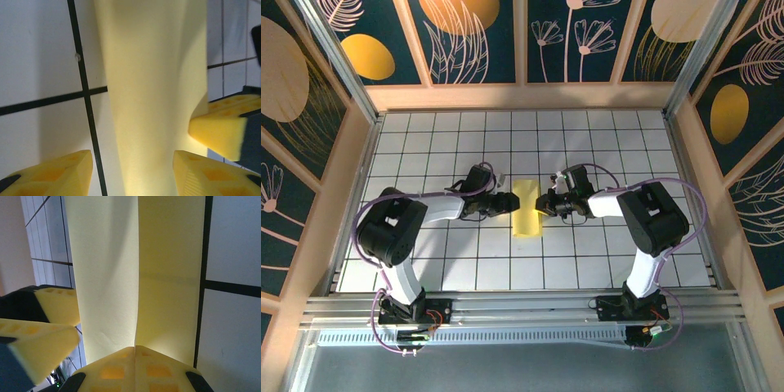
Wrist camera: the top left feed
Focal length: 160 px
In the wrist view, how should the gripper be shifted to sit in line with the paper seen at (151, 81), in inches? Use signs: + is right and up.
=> [+0.5, +1.3]
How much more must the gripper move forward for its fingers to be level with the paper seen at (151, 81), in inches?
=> 1.5
